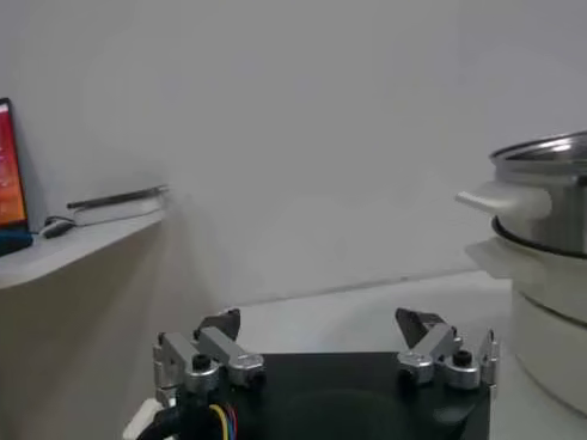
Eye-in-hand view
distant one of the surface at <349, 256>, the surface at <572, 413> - the surface at <349, 256>
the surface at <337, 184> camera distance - 68.1 centimetres
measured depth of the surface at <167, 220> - 72.4 centimetres
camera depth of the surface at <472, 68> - 62.3 centimetres
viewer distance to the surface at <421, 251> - 68.9 centimetres
